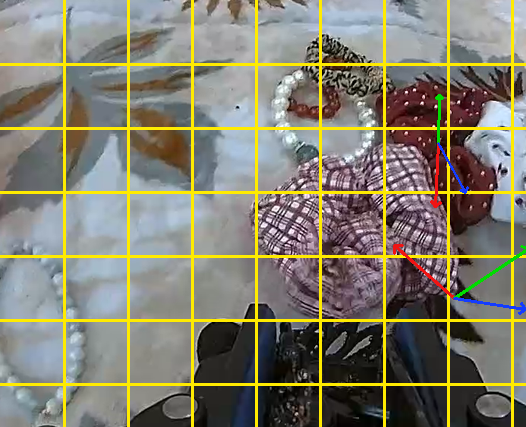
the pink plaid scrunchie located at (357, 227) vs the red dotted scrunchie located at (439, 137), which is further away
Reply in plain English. The red dotted scrunchie, it's more distant.
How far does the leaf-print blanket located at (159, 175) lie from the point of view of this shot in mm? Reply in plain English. Looks like 217 mm.
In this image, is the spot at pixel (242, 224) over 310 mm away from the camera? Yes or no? No.
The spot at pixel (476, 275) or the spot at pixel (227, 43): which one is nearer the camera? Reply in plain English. It looks like the spot at pixel (476, 275) is nearer.
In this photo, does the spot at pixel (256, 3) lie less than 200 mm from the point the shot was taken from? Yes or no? No.
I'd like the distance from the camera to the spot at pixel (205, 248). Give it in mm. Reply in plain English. Depth: 196 mm.
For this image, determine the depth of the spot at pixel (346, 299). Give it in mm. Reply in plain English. It's 160 mm away.
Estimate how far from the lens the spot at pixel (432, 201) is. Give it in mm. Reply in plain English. It's about 191 mm away.
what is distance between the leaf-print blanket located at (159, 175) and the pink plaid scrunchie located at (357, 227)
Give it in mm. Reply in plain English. My estimate is 98 mm.
